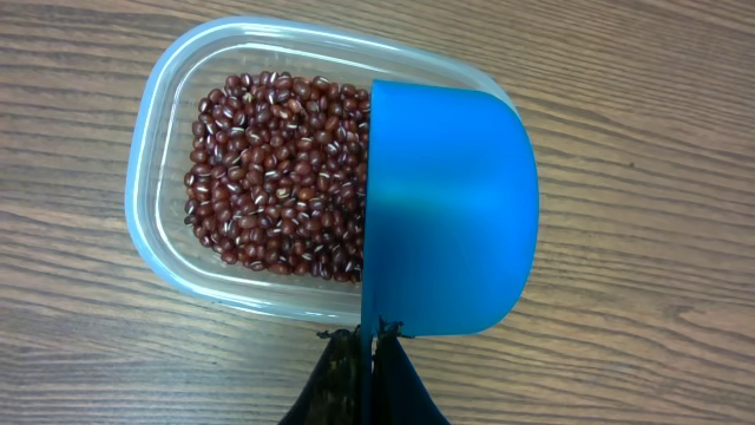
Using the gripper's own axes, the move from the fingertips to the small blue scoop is 2.0 centimetres right, 3.7 centimetres up and 1.9 centimetres forward.
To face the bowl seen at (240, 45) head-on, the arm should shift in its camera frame up.
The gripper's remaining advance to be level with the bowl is 9.6 centimetres.
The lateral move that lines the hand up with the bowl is 5.5 centimetres left.
